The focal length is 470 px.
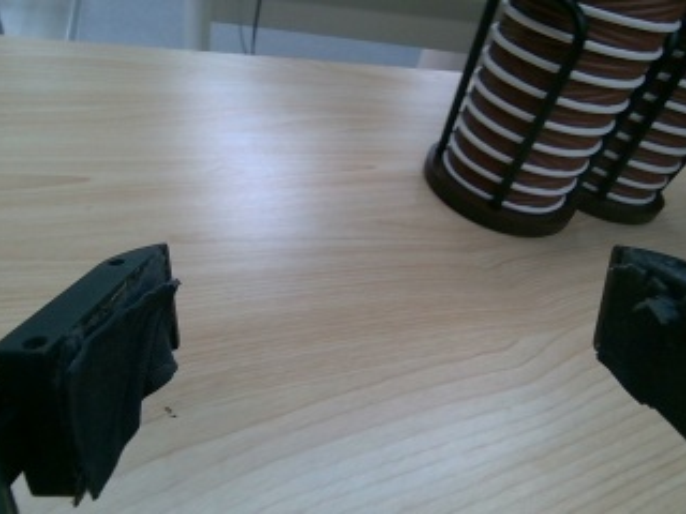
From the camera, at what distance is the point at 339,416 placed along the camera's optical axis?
178mm

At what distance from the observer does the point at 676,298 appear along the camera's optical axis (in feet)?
0.26

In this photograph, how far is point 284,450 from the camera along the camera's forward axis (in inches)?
6.41

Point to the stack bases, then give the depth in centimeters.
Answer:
(539,138), 26.1 centimeters

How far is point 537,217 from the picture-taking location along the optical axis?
0.971 feet

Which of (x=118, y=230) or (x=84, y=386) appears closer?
(x=84, y=386)

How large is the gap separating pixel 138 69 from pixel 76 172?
0.478 feet

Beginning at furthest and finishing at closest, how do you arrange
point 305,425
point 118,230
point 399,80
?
point 399,80
point 118,230
point 305,425

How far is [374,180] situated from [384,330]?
12.8cm

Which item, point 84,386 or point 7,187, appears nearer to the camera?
point 84,386

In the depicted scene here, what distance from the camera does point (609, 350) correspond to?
9.2cm

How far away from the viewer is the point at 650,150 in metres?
0.31

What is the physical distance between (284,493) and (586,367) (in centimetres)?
15.8

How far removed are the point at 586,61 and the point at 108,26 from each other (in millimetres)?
2330

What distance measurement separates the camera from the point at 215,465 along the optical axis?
15.4cm

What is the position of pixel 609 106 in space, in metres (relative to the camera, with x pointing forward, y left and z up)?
(0.251, -0.144, 0.082)

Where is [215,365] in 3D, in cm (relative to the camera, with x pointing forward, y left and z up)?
(18.2, 5.0, -4.3)

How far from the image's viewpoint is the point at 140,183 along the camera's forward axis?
0.837 ft
